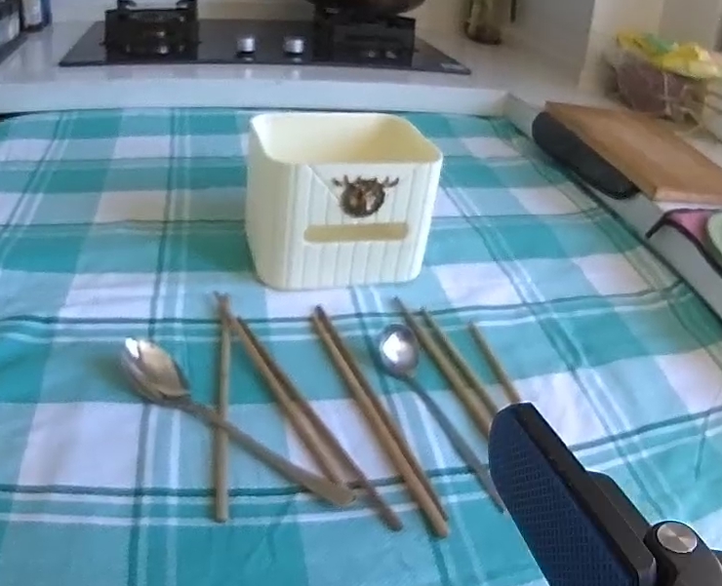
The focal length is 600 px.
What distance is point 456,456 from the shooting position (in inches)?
15.94

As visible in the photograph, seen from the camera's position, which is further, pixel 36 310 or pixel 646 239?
pixel 646 239

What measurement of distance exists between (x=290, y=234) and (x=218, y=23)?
0.938m

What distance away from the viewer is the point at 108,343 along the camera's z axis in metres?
0.444

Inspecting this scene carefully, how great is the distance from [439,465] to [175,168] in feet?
1.672

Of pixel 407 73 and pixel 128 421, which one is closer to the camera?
pixel 128 421

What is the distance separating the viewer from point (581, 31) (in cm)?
109.9

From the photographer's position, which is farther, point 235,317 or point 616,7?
point 616,7

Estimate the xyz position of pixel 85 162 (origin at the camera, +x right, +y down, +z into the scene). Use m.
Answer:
(-0.352, -0.168, 0.706)

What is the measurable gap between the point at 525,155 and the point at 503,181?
12.1 cm

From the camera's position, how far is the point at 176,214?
62.4cm

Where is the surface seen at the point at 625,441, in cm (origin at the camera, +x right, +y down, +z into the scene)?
(21.3, 11.8, 43.5)

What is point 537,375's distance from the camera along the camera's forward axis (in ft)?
1.597

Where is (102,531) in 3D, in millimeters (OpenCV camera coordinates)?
(-143, 144, 310)

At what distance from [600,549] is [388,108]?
0.952 metres

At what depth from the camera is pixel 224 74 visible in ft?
2.930

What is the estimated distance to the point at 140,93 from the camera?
0.846 meters

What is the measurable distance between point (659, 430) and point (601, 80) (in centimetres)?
89.8

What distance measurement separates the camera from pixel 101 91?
0.828 metres

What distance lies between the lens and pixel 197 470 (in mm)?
363

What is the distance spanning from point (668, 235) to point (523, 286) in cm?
20.9

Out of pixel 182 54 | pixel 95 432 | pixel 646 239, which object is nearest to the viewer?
pixel 95 432

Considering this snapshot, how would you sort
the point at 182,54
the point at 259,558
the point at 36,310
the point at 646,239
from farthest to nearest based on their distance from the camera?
the point at 182,54, the point at 646,239, the point at 36,310, the point at 259,558
